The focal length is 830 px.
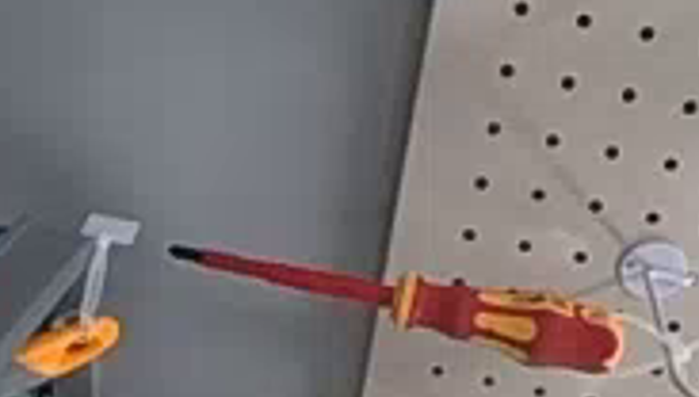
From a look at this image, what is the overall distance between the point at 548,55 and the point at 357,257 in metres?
0.163

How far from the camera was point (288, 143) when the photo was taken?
457mm

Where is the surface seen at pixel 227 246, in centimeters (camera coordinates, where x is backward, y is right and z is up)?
(-49.1, -7.1, -2.8)

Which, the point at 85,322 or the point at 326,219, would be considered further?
the point at 326,219

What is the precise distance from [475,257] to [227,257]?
0.442 feet

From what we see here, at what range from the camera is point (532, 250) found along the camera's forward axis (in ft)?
1.390

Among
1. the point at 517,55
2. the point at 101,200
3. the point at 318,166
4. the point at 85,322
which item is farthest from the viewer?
the point at 101,200

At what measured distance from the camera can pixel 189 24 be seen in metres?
0.440

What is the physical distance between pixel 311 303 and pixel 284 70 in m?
0.140

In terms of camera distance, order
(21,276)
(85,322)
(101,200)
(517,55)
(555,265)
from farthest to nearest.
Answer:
(101,200) > (555,265) > (517,55) > (85,322) > (21,276)

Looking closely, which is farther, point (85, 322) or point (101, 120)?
point (101, 120)

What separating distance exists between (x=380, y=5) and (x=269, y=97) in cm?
7.8

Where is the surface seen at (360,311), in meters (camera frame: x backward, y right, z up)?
(-0.488, 0.007, -0.067)

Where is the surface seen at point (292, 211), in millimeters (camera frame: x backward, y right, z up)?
(-474, -32, -8)

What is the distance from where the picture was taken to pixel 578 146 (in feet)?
1.305

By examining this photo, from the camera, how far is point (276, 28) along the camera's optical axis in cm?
43.3

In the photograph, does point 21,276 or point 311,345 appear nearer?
point 21,276

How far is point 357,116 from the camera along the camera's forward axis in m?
0.443

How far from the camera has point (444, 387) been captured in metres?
0.467

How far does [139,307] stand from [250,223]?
0.098m

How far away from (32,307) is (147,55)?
20.4 cm

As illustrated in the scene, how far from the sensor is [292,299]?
1.628ft

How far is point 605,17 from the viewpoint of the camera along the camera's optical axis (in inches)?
14.67
